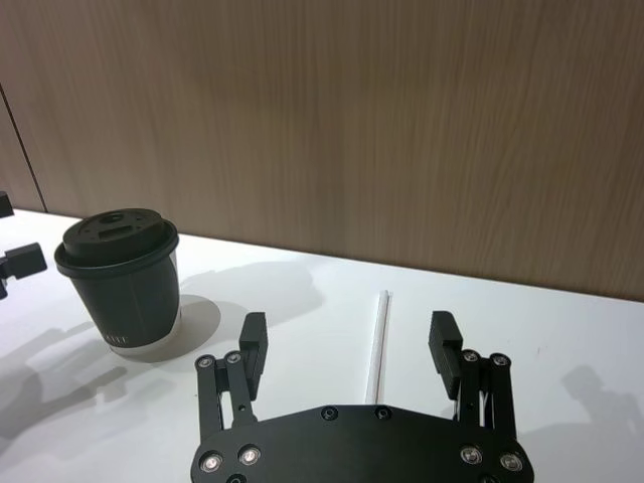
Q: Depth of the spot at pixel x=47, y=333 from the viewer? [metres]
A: 0.368 meters
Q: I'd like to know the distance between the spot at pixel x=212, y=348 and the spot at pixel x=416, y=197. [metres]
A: 0.251 meters
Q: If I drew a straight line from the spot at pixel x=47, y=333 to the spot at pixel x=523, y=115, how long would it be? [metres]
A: 0.478 meters
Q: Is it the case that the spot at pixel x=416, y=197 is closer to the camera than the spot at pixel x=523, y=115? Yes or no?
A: no
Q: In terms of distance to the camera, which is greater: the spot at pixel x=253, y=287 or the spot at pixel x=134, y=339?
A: the spot at pixel x=253, y=287
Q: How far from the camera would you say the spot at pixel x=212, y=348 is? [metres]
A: 0.348 meters
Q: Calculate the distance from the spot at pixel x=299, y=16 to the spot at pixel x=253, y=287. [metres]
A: 0.279 meters
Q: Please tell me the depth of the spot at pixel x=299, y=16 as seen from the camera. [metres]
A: 0.379 meters
